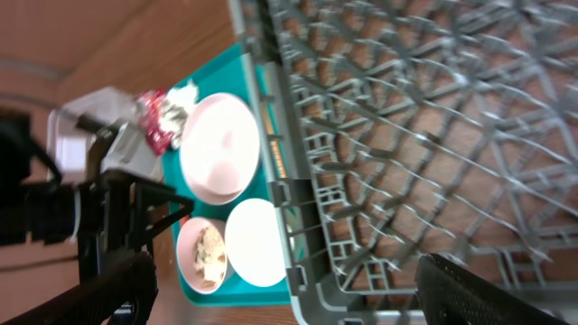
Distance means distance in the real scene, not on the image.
The distance from the point at (412, 171) to the point at (23, 83) is 110.4 centimetres.
The vector from the point at (17, 208) to the point at (463, 149) has a length of 42.7 centimetres.
Of the point at (17, 208) and the point at (478, 235), the camera is farther from the point at (478, 235).
The range from the camera to the point at (463, 149) is 30.4 centimetres.
